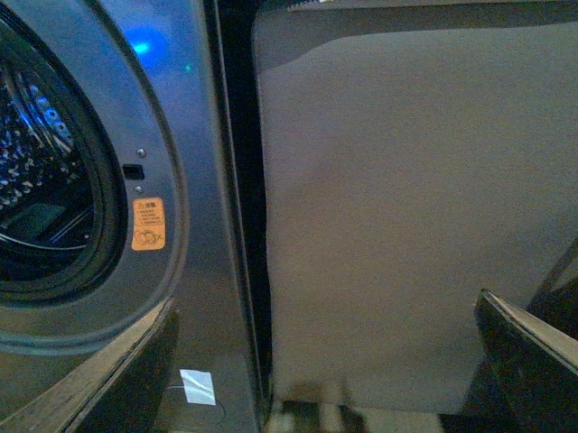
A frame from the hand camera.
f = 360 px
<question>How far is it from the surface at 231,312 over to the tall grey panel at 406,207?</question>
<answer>22.8 centimetres.</answer>
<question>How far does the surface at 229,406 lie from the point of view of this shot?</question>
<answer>52.1 centimetres.</answer>
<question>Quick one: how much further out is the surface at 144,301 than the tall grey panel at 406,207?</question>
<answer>8.0 centimetres.</answer>
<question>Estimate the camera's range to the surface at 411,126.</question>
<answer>30.3 centimetres.</answer>
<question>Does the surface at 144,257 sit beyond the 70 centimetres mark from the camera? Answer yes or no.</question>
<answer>No.</answer>
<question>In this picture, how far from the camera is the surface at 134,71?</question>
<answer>28.8 centimetres.</answer>
